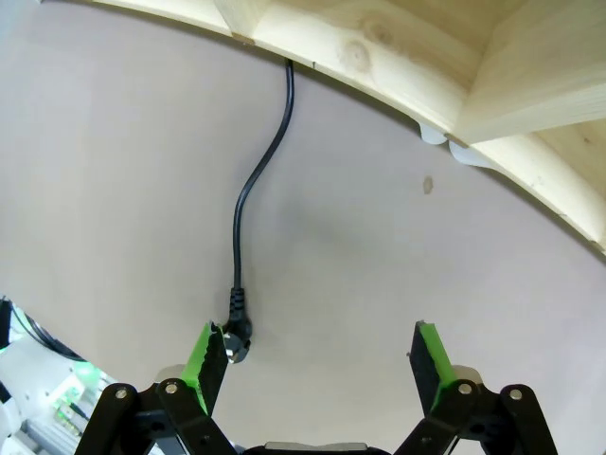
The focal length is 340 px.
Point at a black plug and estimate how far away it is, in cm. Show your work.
Pixel: (239, 327)
Edge pixels: (223, 325), (251, 325)
Size in pixels = 251 − 223 = 28 px
Actual size ≈ 2.7 cm
Depth = focal length × actual size / size in pixels = 340 × 2.7 / 28 = 32.8 cm
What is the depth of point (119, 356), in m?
0.345
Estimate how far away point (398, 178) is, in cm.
31.0
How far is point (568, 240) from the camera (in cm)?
31.1
